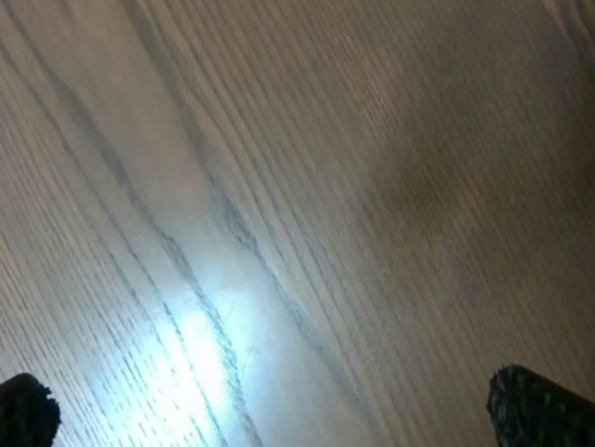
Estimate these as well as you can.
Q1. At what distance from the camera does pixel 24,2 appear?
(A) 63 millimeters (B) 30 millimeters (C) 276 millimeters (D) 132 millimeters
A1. (C)

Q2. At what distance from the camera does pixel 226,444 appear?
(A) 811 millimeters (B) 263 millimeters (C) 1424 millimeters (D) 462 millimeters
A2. (B)

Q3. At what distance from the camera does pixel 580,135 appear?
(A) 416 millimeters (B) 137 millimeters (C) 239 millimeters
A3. (C)

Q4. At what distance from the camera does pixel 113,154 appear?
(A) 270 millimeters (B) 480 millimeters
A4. (A)

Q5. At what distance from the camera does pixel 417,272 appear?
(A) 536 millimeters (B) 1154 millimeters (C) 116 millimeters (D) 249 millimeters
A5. (D)

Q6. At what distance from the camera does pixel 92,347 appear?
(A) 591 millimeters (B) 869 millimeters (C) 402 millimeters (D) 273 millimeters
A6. (D)

